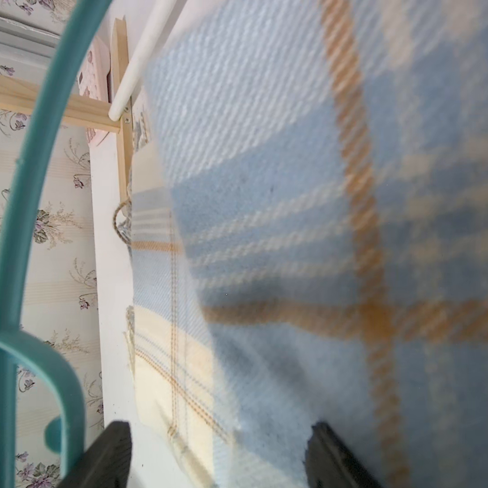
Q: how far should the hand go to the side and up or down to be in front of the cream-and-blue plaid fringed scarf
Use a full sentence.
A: To face the cream-and-blue plaid fringed scarf head-on, the hand should translate 5 centimeters right and 9 centimeters up.
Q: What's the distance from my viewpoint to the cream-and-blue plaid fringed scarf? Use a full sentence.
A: The depth at the cream-and-blue plaid fringed scarf is 6 centimeters.
